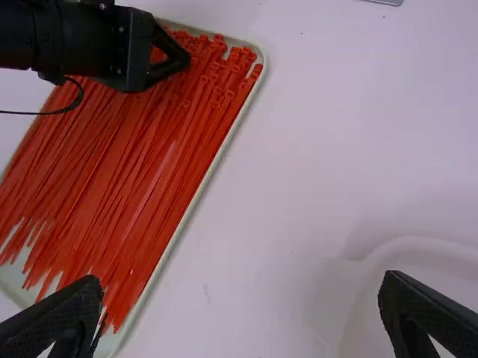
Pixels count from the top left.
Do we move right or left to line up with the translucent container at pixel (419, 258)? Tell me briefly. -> Right!
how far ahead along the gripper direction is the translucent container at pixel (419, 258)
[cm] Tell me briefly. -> Around 10.6 cm to go.
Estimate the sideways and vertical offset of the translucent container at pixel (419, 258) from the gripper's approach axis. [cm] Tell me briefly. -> Move 13.7 cm to the right and 7.8 cm down.
